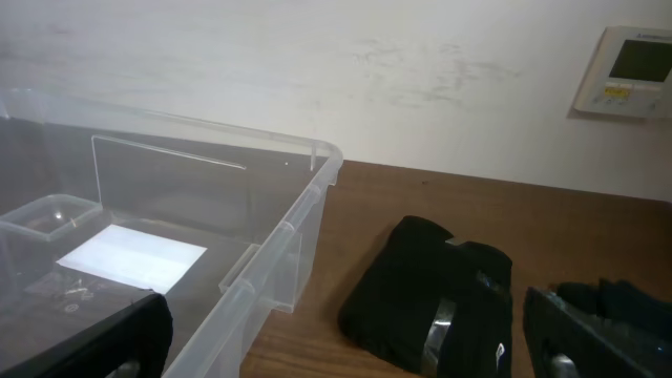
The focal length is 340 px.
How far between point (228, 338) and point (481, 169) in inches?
22.88

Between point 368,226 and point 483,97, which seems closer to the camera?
point 368,226

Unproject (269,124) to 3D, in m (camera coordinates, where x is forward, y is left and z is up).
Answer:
(0.627, 0.117, 0.116)

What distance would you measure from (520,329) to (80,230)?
1.468 feet

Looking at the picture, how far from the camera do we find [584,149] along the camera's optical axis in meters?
0.590

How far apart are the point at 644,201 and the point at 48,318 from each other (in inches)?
33.92

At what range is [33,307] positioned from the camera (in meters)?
0.291

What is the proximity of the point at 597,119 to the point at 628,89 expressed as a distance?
56 mm

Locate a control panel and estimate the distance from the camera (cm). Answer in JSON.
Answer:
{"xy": [630, 71], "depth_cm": 52.6}

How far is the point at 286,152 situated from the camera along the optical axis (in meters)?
0.336

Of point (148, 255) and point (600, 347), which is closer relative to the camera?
point (600, 347)

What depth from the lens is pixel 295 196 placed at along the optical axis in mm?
354

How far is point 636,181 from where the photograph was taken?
1.986 ft

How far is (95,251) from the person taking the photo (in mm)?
357

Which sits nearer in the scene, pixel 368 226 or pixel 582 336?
pixel 582 336

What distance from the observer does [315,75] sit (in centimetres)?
57.7

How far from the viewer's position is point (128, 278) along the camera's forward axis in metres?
0.328

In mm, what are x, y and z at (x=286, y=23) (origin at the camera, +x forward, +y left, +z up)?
(545, 75, 263)
